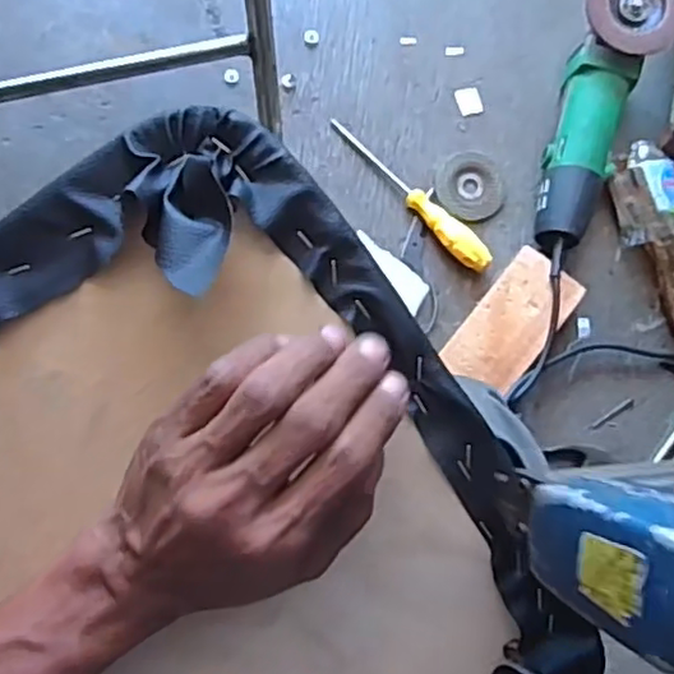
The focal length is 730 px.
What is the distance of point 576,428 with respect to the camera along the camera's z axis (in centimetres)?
77.2

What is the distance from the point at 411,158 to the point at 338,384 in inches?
22.57

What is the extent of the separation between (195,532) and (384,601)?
0.431ft

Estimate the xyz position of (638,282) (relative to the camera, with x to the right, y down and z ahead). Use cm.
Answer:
(31.5, -5.3, 81.4)

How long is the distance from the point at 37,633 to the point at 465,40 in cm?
75.5

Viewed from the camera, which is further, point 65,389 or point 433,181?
point 433,181

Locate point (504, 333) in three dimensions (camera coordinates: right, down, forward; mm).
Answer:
(165, 0, 754)

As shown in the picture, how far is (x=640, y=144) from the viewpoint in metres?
0.791

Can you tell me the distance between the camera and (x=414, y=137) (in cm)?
82.0

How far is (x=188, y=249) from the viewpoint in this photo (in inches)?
11.76

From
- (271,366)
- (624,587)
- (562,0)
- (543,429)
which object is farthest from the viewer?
(562,0)

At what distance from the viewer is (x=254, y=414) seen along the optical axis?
266 mm

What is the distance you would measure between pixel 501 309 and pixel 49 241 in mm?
520

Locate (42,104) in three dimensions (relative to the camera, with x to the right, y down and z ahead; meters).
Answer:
(-0.310, -0.241, 0.776)

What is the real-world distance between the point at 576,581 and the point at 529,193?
61.6 cm

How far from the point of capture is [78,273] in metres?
0.329

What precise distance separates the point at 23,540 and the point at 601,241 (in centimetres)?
67.1

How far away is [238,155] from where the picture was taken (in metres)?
0.328

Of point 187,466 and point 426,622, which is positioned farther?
point 426,622

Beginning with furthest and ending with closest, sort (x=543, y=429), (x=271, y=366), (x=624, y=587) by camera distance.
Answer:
(x=543, y=429)
(x=271, y=366)
(x=624, y=587)

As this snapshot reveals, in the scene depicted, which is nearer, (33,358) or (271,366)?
(271,366)

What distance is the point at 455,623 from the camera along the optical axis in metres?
0.359

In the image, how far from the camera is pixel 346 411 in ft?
0.916
